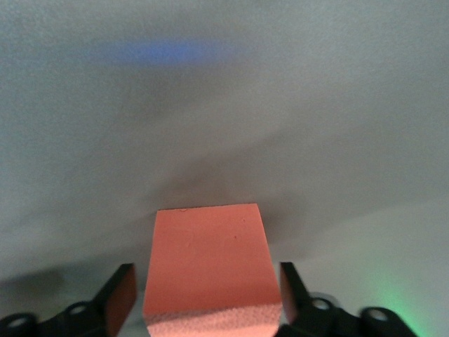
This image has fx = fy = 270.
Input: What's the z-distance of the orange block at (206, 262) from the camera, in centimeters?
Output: 12.8
